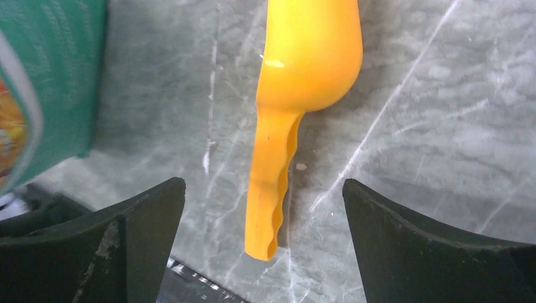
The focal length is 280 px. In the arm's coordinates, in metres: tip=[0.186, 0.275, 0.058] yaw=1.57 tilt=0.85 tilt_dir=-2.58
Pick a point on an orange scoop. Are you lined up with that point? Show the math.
Orange scoop: at (313, 47)
Where the gripper would land, going straight down: (286, 173)
Gap right in the image ≈ 0.028 m
Gap up in the image ≈ 0.068 m
Image right, in the arm's axes = (cos(yaw), sin(yaw)) = (cos(1.57), sin(1.57)) = (0.001, 1.000)
Image up, in the arm's axes = (-sin(yaw), cos(yaw)) = (-1.000, 0.001)
Move = gap right × image right + gap up × image up = 0.028 × (0.001, 1.000) + 0.068 × (-1.000, 0.001) = (-0.068, 0.028) m
New position = tip + move = (0.186, 0.275) + (-0.068, 0.028) = (0.118, 0.303) m
Distance to move = √((-0.068)² + 0.028²) = 0.074 m
Lined up (within 0.02 m)? 0.074 ≥ 0.02, so no
